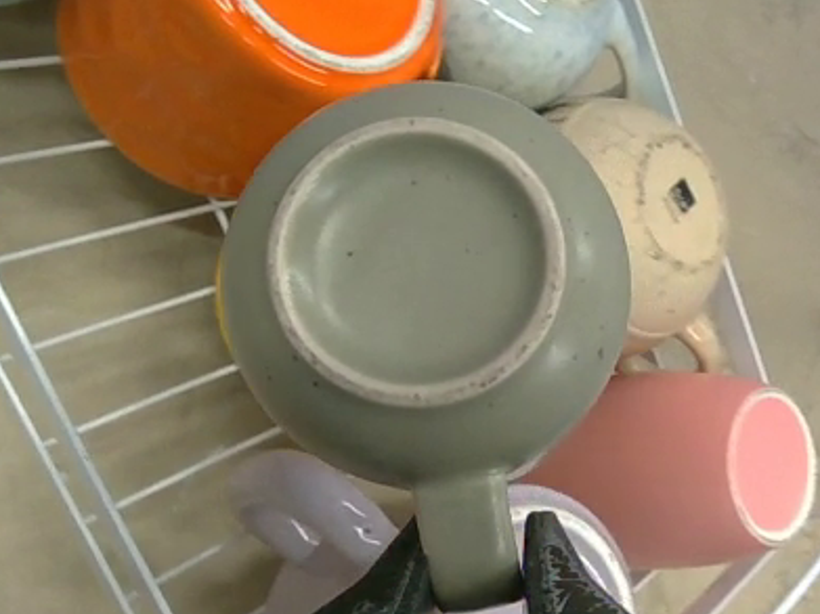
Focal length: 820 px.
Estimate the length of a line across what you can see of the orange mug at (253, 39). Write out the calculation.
True size: about 11.3 cm
Opposite edges: (59, 39), (441, 39)
Size in pixels = 441 - 59 = 382 px
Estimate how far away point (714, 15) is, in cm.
57.5
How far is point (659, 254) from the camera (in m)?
0.285
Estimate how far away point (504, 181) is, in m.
0.111
